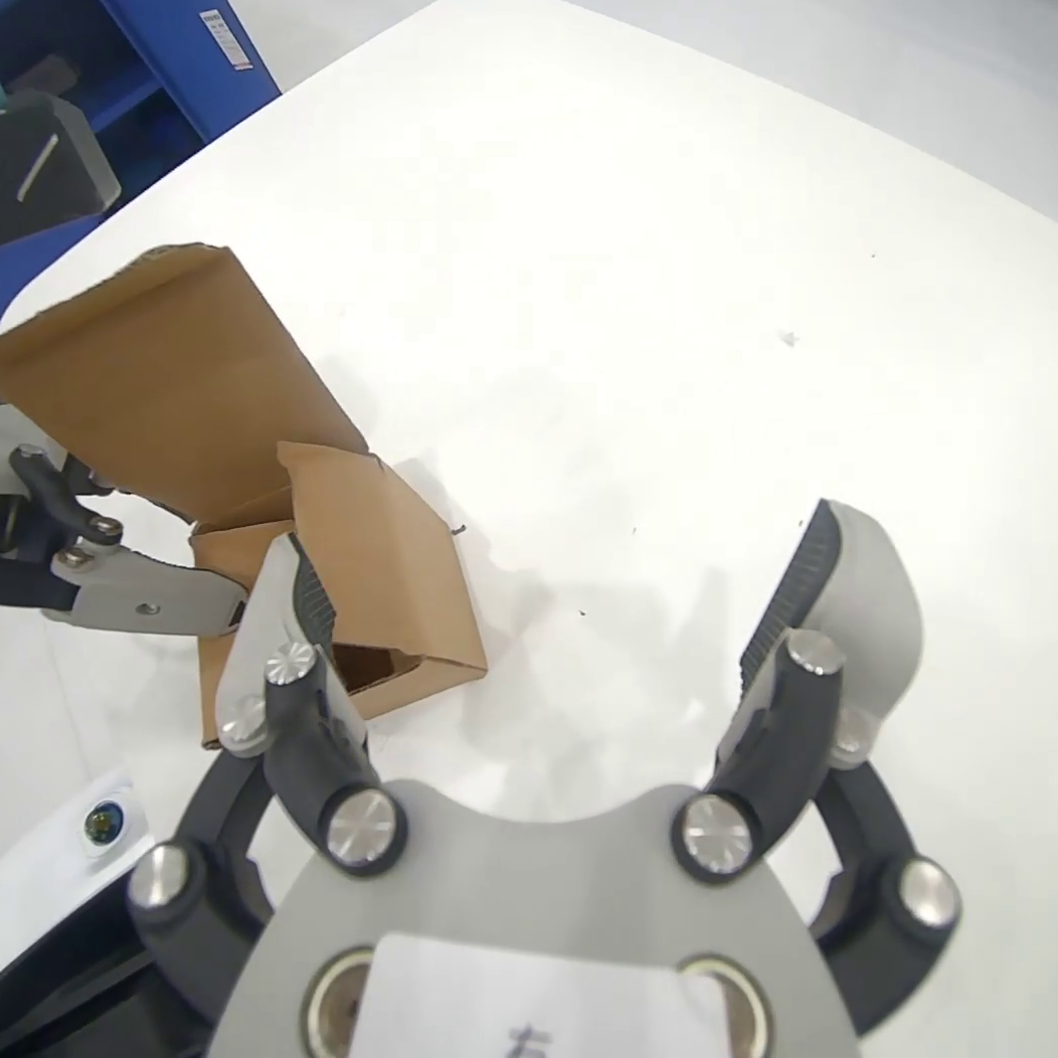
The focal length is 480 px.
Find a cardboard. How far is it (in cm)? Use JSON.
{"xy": [170, 377], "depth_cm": 13.7}
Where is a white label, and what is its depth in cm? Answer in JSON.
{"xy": [433, 997], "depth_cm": 4.3}
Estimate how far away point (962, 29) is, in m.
1.42
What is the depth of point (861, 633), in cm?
7.9
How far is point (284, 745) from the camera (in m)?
0.07
